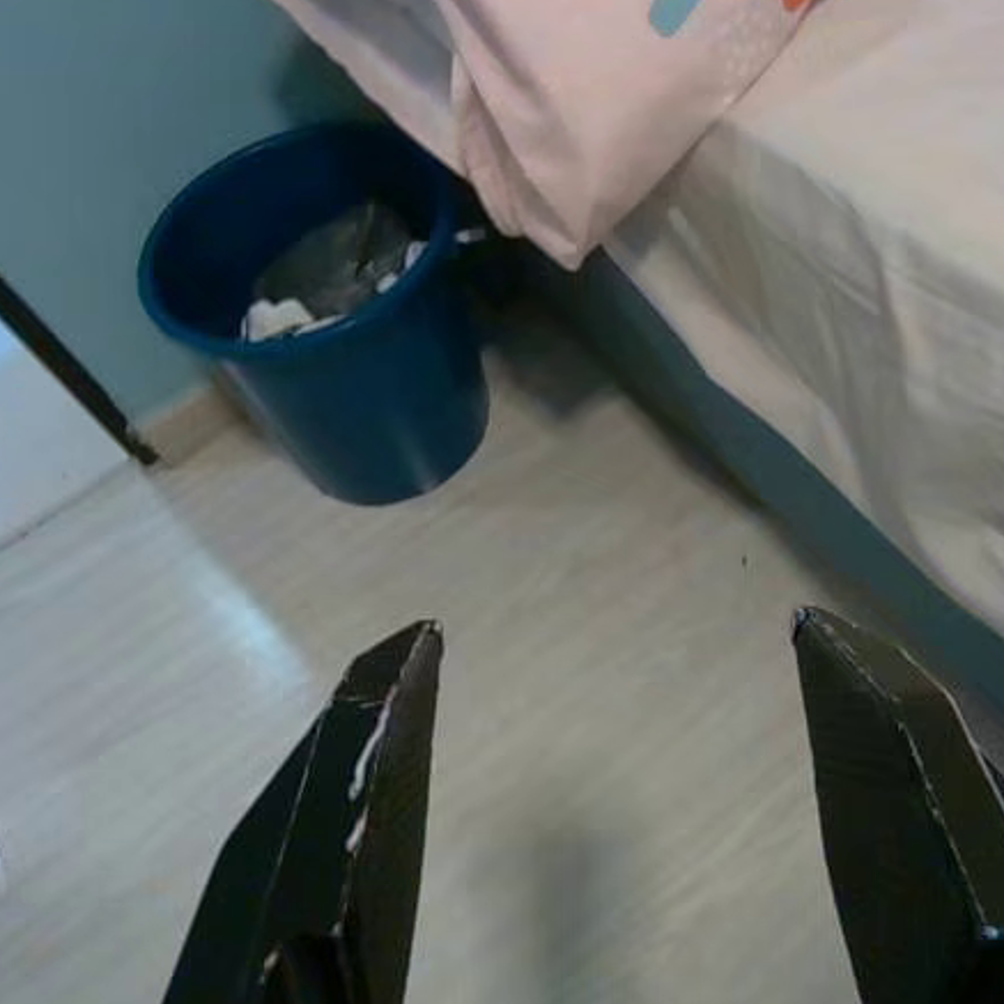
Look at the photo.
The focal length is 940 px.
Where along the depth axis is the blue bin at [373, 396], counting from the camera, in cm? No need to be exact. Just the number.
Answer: 85
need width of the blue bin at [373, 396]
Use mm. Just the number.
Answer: 364
